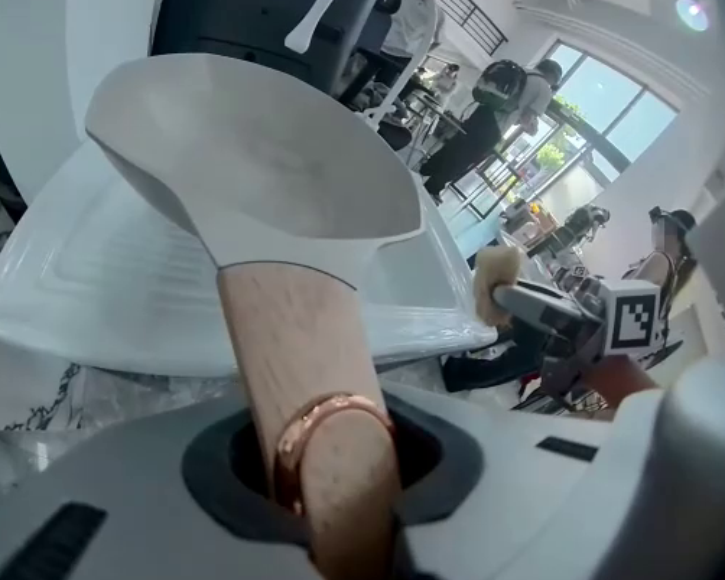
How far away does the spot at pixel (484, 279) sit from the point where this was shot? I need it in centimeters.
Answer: 23.6
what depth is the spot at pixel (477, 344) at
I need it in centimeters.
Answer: 37.3
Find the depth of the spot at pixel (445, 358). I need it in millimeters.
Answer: 1423
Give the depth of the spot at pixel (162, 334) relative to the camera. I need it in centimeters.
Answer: 13.9
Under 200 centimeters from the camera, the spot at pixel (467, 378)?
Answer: yes
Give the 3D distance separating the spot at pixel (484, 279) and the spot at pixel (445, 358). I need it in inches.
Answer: 53.0
